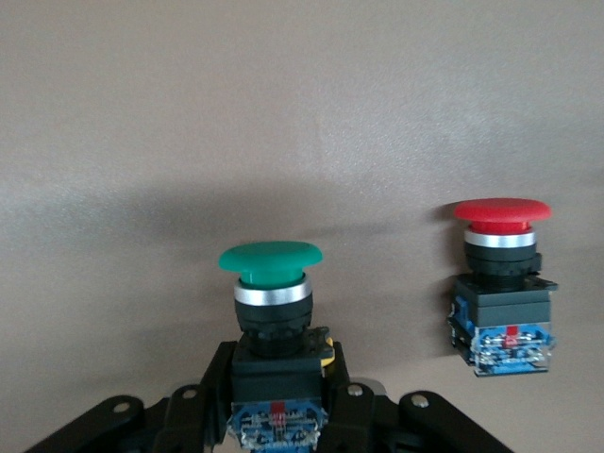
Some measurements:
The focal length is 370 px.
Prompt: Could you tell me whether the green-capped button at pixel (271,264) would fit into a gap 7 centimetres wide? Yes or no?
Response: yes

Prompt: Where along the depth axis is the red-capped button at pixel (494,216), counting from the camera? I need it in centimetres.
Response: 15.3 centimetres

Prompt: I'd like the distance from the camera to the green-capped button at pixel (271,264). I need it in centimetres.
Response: 12.9 centimetres

